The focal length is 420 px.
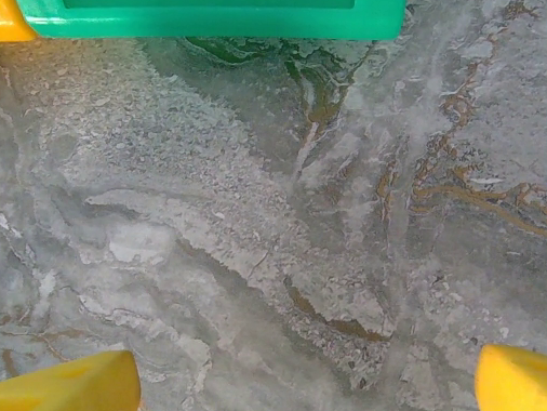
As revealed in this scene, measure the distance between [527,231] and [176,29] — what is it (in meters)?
0.134

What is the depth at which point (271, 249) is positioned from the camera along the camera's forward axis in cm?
14.8

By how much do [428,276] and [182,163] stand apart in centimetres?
9.7

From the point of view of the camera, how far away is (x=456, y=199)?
0.465ft

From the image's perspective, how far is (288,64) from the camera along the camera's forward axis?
161mm

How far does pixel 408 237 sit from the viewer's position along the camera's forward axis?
0.465 ft

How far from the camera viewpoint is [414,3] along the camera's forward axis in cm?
15.8

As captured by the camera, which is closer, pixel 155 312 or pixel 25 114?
pixel 155 312

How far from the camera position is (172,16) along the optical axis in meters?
0.135

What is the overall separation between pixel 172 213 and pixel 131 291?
0.031m

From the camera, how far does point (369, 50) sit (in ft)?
0.516

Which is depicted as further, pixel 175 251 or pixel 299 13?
pixel 175 251

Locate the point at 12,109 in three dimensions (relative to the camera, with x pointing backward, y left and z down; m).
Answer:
(-0.176, 0.104, -0.038)

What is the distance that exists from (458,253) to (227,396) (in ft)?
0.299

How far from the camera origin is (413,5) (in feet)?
0.518

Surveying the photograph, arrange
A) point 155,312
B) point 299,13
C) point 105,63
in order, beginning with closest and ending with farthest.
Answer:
1. point 299,13
2. point 155,312
3. point 105,63

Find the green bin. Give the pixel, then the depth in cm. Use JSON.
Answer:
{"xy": [205, 23], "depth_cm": 13.6}

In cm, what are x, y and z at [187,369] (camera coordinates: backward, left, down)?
(-14.5, 2.9, 5.6)
